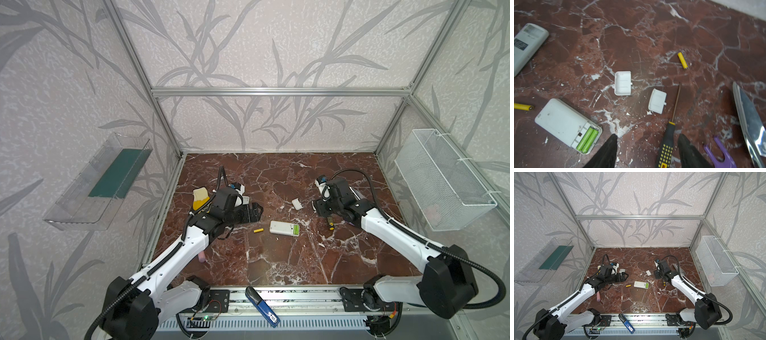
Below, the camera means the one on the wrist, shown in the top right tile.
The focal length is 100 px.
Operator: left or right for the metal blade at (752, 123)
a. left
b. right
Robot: b
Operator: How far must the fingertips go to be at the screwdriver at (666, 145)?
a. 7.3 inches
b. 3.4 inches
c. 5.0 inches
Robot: c
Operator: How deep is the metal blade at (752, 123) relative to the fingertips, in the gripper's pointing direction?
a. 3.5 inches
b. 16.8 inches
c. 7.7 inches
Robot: a
